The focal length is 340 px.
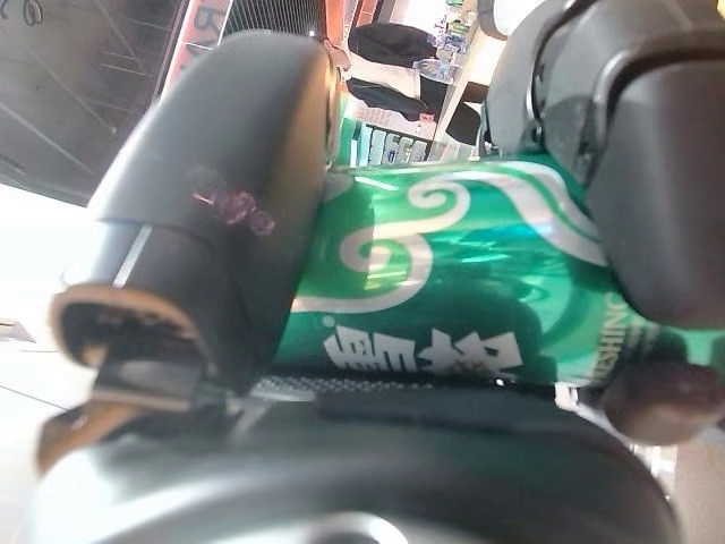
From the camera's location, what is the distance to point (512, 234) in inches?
2.57

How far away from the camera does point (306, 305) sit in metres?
0.067

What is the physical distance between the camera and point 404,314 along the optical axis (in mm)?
65

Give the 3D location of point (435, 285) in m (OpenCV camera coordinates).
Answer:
(0.019, 0.003, 0.065)

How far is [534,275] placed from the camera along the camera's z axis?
2.52 inches

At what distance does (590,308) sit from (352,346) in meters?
0.044

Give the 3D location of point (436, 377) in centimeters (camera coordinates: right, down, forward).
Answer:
(2.1, 2.2, 6.9)

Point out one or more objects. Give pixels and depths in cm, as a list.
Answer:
- can (453,294): 6.5 cm

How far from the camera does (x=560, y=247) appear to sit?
6.3cm

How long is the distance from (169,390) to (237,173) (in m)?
0.033

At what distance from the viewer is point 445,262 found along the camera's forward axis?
66 mm

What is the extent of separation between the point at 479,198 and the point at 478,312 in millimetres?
22

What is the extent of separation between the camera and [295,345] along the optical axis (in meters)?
0.069

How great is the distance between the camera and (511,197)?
0.066 m
